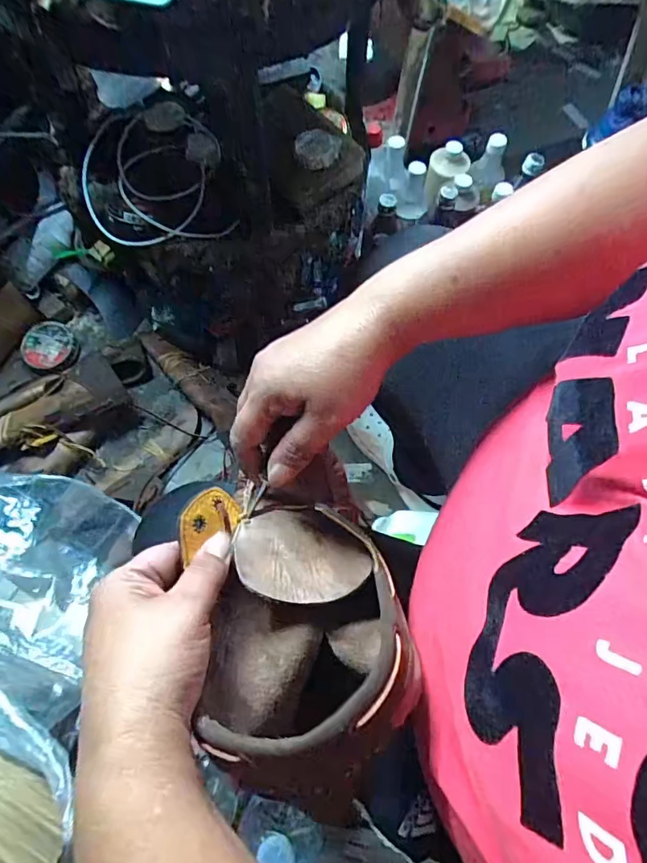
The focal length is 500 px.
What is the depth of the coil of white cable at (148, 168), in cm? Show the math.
Opposite edges: (90, 218), (238, 219)
Real size ≈ 19.3 cm
Size in pixels = √((238 − 90)² + (219 − 218)²) = 148 px
Depth = focal length × real size ÷ size in pixels = 500 × 19.3 ÷ 148 = 65.2 cm
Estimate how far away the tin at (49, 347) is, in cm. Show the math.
Opposite edges: (19, 348), (79, 347)
Real size ≈ 10.6 cm
Size in pixels = √((79 − 19)² + (348 − 347)²) = 60 px
Depth = focal length × real size ÷ size in pixels = 500 × 10.6 ÷ 60 = 88.3 cm
